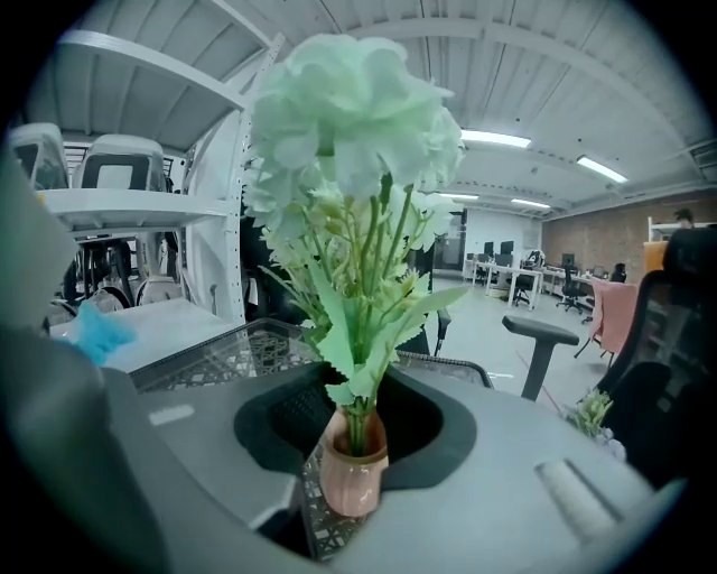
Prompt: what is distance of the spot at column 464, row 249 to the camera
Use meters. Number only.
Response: 4.16

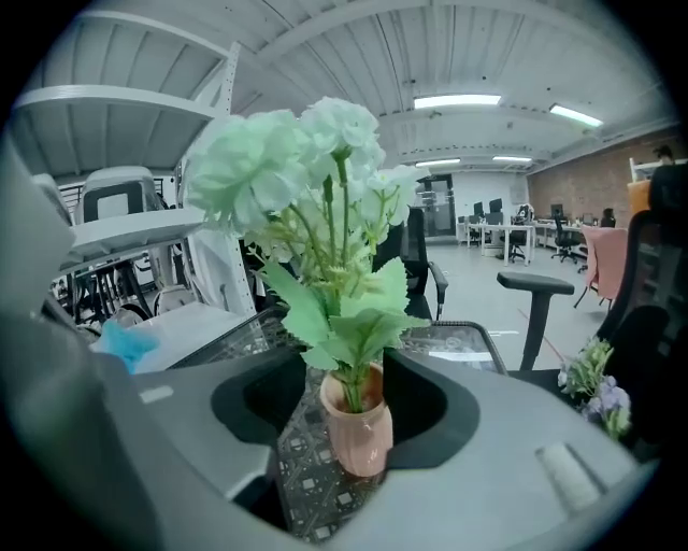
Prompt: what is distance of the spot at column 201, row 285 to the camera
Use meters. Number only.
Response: 0.79

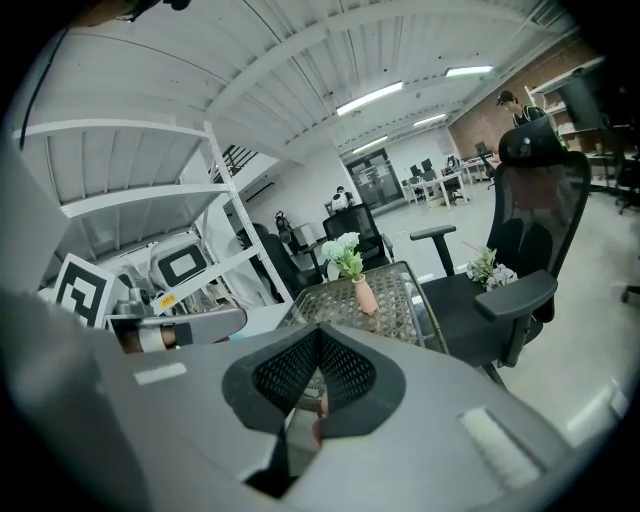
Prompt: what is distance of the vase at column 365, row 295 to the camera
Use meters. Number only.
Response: 0.48

